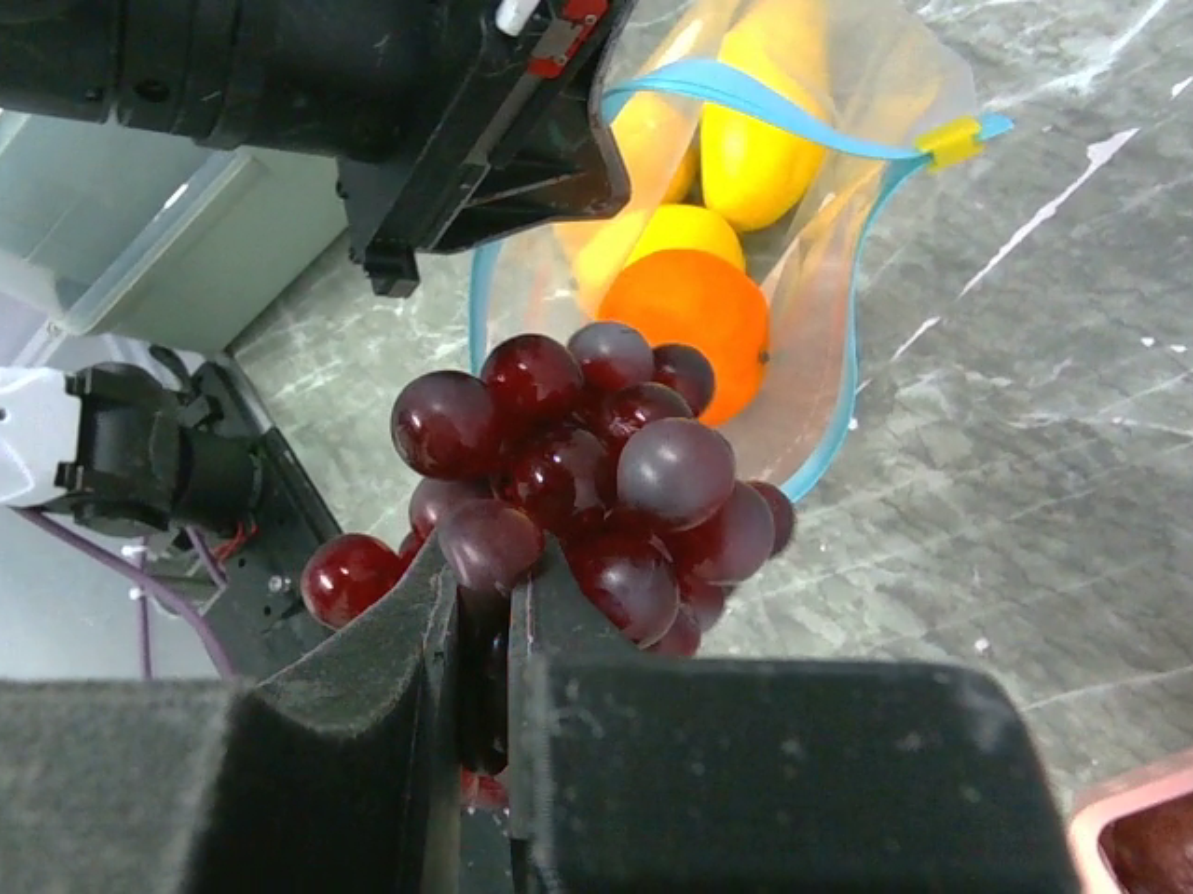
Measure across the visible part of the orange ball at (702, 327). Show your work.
Actual span ≈ 6.8 cm
Endpoints: (636, 262), (759, 382)
Span in pixels = √((759 − 636)² + (382 − 262)²) = 172 px
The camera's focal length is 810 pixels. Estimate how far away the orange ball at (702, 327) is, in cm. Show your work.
Distance from the camera = focal length × actual span / span in pixels = 810 × 6.8 / 172 = 32.0 cm
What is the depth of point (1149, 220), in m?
0.344
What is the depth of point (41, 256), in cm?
46.7
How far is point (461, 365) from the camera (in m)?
0.494
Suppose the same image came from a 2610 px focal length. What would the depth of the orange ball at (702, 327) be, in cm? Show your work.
Distance from the camera = focal length × actual span / span in pixels = 2610 × 6.8 / 172 = 103.2 cm
